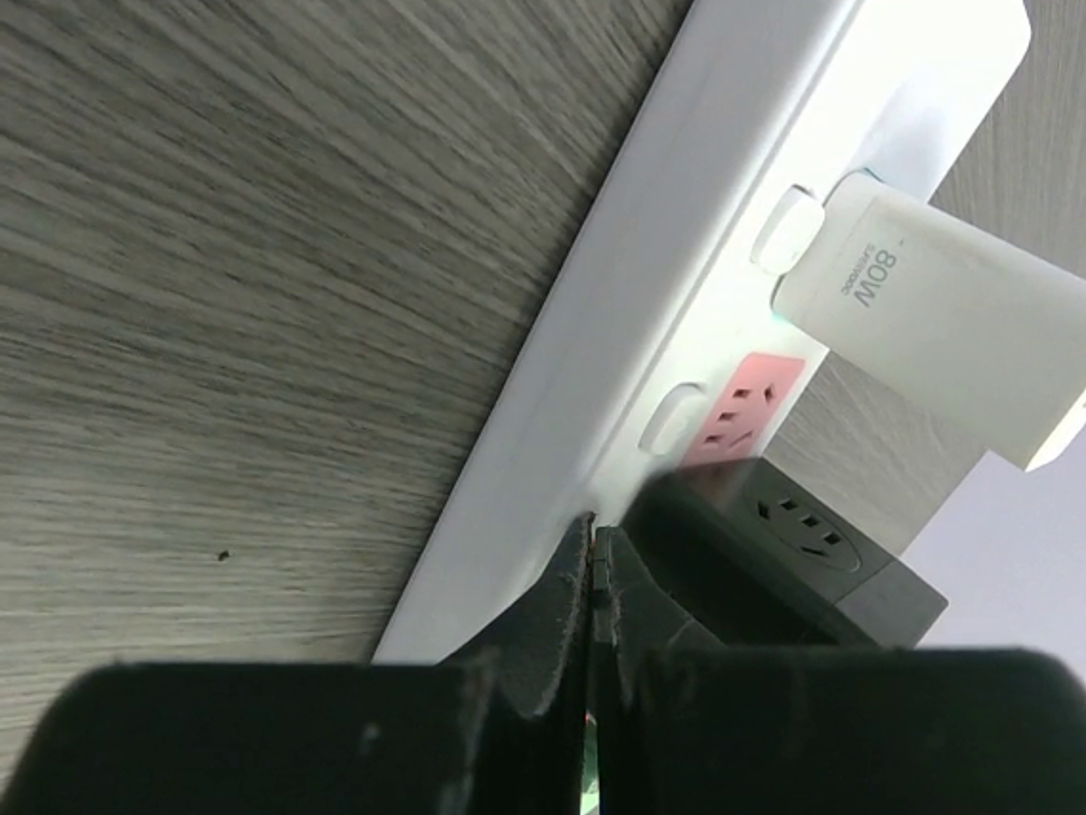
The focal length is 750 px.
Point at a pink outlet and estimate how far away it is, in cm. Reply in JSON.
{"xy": [745, 411], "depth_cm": 17.2}
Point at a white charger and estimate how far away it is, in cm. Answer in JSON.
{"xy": [974, 327], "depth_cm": 12.6}
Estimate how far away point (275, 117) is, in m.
0.092
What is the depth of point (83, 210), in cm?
8.4
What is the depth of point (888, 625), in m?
0.146
